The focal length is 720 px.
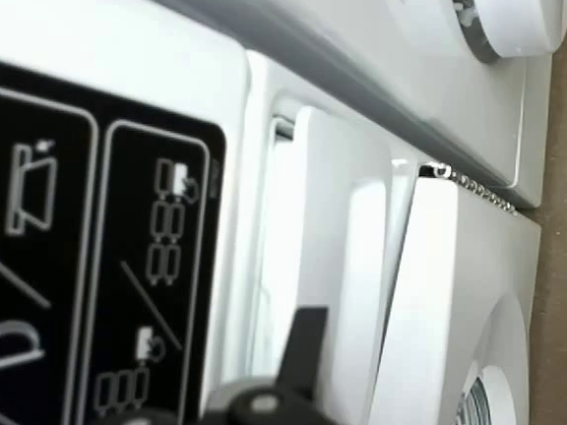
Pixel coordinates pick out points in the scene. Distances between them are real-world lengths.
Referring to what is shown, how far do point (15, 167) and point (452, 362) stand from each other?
0.808 ft

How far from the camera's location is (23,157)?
6.21 inches

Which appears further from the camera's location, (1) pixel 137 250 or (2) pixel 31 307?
(1) pixel 137 250

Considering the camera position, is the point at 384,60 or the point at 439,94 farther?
the point at 439,94

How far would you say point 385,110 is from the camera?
1.238 feet

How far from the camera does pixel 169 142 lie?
7.52 inches

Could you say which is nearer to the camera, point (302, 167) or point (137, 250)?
point (137, 250)

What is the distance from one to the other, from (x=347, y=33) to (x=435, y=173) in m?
0.124

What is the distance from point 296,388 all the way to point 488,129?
0.509m

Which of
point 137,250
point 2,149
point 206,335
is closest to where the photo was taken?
point 2,149

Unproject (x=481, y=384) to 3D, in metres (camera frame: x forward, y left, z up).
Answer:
(0.564, -0.160, -0.139)

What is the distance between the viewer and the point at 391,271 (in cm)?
34.9

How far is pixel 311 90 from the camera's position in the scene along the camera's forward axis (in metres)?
0.264

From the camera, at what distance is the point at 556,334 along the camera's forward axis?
1.039 meters

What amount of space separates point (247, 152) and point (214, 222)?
0.027 meters

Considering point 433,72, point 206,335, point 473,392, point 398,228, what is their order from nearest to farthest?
point 206,335, point 398,228, point 433,72, point 473,392

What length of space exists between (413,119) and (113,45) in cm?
25.9

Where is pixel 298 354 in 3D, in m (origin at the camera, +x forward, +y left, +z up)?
(0.133, -0.003, -0.026)

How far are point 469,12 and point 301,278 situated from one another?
0.314m

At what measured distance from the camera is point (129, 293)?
182 millimetres

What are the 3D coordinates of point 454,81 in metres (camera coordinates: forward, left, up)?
(0.468, -0.112, 0.086)

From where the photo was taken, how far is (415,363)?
332 mm

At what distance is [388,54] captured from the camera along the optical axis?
34.0cm
